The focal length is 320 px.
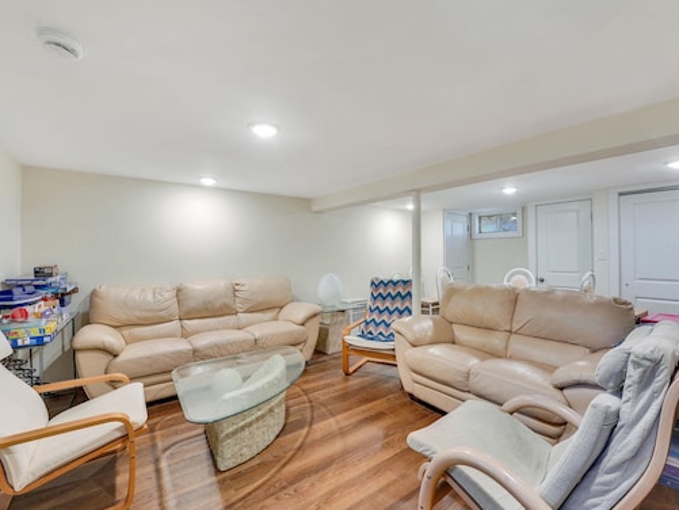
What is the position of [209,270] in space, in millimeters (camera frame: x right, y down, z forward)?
(-1641, 213, 4099)

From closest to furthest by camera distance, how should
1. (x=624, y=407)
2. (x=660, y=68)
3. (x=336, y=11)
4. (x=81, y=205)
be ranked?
1. (x=624, y=407)
2. (x=336, y=11)
3. (x=660, y=68)
4. (x=81, y=205)

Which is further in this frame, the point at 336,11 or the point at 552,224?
the point at 552,224

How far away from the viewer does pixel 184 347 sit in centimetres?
299

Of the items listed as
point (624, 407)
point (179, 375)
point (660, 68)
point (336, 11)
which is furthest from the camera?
point (179, 375)

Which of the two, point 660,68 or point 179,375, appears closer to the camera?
point 660,68

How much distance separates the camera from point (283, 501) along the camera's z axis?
1644mm

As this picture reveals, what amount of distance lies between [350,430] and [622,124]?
2.72 meters

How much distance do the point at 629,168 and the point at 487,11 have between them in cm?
317

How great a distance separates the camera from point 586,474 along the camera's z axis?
1.00 metres

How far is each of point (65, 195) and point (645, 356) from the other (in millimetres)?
4473

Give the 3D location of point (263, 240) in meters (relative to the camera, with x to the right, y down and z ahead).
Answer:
(-1.05, -0.18, 4.50)

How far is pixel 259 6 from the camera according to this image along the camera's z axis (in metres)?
1.18

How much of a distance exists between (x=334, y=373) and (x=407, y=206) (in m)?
3.31

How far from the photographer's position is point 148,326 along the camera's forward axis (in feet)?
11.1

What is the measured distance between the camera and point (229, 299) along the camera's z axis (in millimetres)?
3877

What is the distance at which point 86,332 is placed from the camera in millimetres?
2790

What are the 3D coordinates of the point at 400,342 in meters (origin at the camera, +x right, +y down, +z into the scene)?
(0.58, 0.82, 2.90)

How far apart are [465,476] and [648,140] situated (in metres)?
2.15

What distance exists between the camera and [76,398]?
2.97 m

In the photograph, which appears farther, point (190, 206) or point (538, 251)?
point (538, 251)

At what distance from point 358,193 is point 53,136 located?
2803mm

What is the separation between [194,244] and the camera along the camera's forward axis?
158 inches
